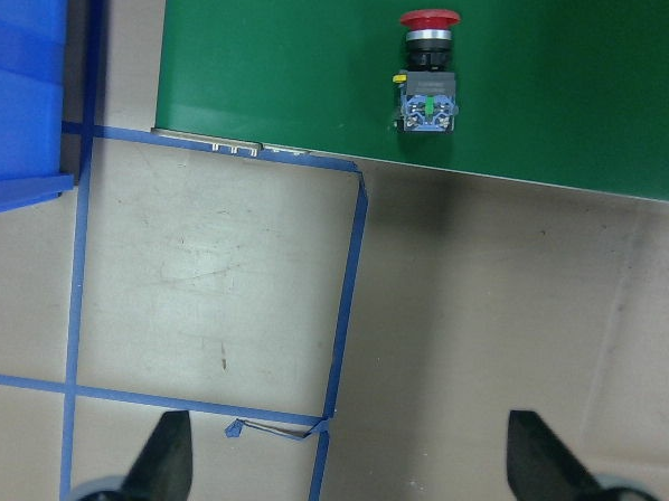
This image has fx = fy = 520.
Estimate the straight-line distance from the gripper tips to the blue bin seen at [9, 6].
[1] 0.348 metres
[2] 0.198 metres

1

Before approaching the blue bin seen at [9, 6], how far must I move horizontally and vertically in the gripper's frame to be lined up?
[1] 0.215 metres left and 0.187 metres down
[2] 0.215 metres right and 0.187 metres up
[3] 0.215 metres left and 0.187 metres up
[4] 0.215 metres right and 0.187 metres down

3

